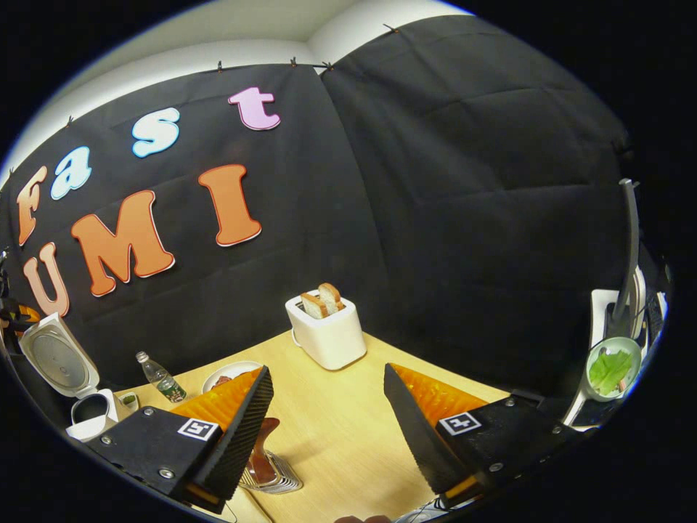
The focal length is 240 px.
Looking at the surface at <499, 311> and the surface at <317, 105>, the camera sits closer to the surface at <499, 311>.
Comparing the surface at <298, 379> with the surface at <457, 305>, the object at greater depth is the surface at <457, 305>.
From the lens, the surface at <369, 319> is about 94.9 cm away.
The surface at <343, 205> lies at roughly 88.8 cm from the camera.
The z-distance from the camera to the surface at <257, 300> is 73.9 cm.
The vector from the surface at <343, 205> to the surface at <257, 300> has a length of 51.3 cm.
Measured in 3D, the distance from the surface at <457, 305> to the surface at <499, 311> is 15.8 cm.
